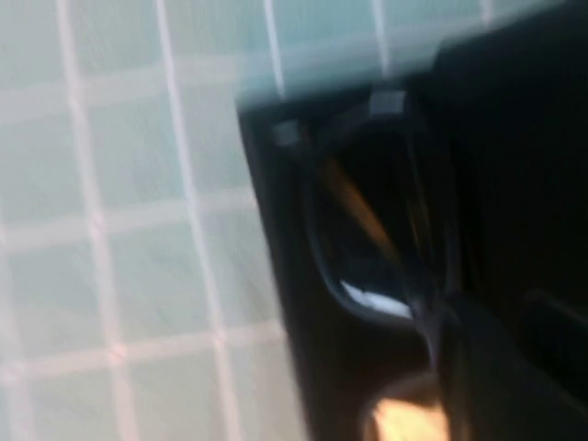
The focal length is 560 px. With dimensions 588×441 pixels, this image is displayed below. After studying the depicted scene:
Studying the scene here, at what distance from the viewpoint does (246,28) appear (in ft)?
0.768

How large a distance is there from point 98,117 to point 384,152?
0.125 metres

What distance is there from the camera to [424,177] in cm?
18.0

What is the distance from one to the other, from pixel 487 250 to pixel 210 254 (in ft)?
0.354

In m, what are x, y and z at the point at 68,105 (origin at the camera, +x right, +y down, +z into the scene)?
(-0.094, -0.054, 0.237)

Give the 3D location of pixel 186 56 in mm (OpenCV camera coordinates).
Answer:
(-44, -74, 235)

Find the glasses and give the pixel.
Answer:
[367,230]

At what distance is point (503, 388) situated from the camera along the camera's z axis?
0.196ft

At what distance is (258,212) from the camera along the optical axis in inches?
8.92

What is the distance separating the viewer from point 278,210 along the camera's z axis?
193mm

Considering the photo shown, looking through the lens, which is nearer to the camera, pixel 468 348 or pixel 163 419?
pixel 468 348

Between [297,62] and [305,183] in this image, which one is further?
[297,62]

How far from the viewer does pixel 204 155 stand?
0.757 ft

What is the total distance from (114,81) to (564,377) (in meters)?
0.216

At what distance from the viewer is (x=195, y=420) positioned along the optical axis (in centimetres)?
21.9

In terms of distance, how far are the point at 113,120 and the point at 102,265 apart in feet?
0.199

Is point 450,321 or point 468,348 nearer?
point 468,348

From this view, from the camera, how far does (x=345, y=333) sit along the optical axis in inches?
7.29
